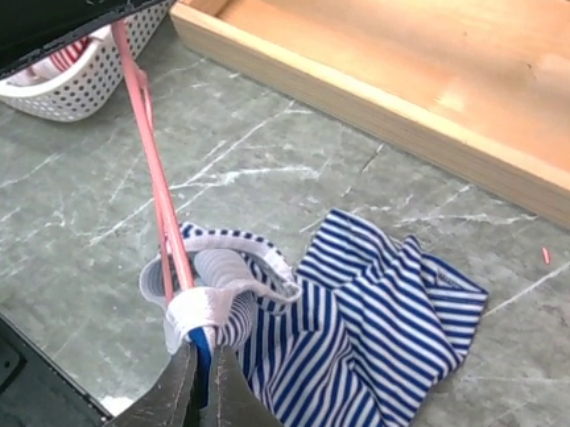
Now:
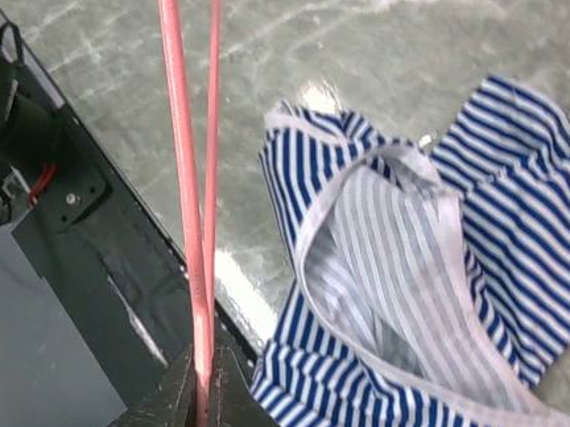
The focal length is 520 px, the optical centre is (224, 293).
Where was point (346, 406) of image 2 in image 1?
out of view
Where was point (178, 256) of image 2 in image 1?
[98, 409]
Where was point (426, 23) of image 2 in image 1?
[264, 187]
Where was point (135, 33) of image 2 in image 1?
[29, 225]
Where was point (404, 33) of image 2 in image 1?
[250, 197]
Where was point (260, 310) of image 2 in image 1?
out of view
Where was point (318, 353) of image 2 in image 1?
out of view
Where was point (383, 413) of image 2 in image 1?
out of view
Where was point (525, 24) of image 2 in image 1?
[334, 179]
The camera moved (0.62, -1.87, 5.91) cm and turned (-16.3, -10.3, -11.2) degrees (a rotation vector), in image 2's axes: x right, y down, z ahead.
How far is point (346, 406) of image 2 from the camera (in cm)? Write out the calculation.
Same point in image 1: out of view, so can't triangulate
Depth ≈ 34.4 cm
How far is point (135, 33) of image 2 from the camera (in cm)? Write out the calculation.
Same point in image 1: (29, 225)
Lens distortion: small
Corrected for the turn = (29, 225) rotated by (16.3, 10.3, 11.2) degrees = (150, 42)
Parallax in x = 150 − 135 = 15 px
Pixels from centre = 150 − 224 = -74 px
Depth = (focal length × move right − pixels from centre × move ahead) ÷ parallax = (520 × 0.62 − (-74) × 5.91) ÷ 15 = (322.4 − (-437.34)) ÷ 15 = 759.74 ÷ 15 = 50.6 cm
